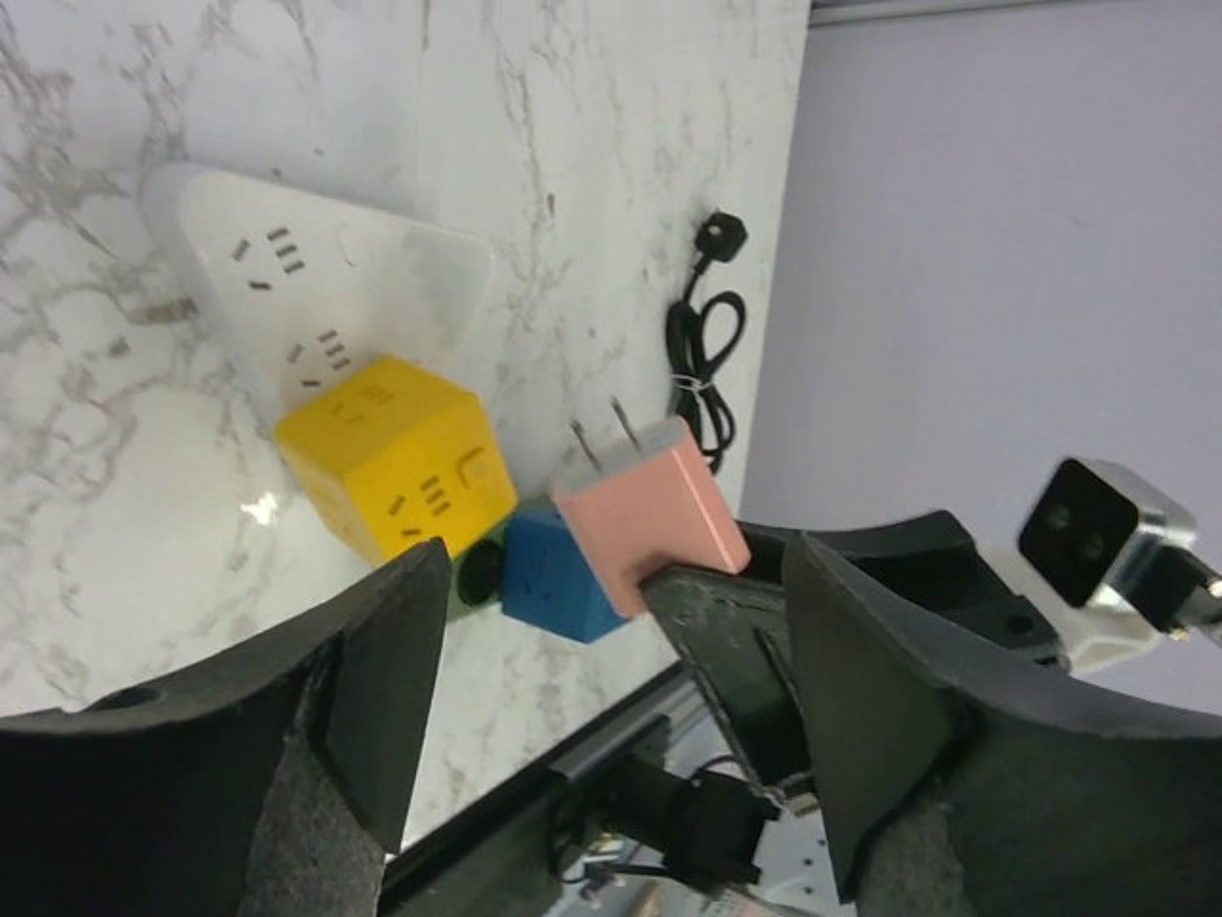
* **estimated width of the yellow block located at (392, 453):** 77 mm
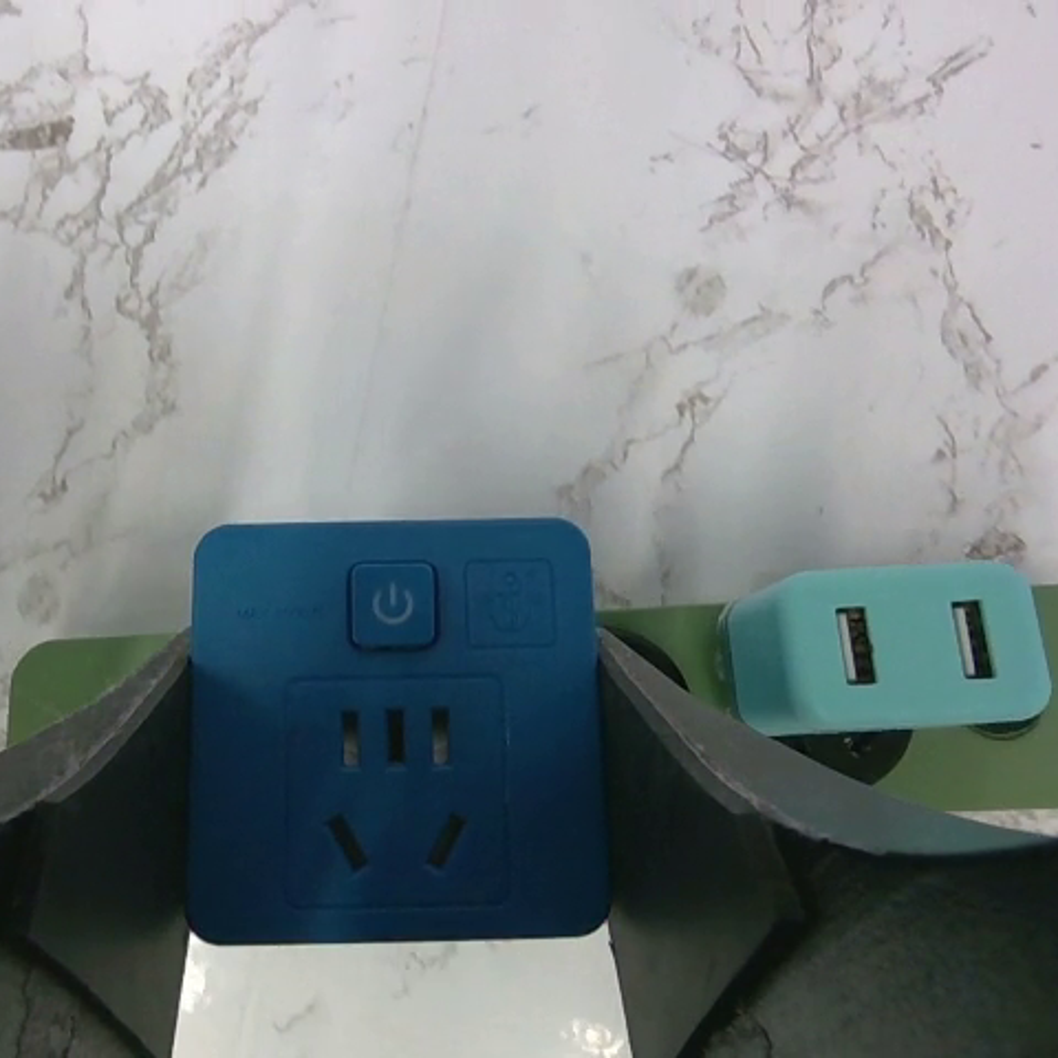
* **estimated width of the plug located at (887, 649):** 28 mm
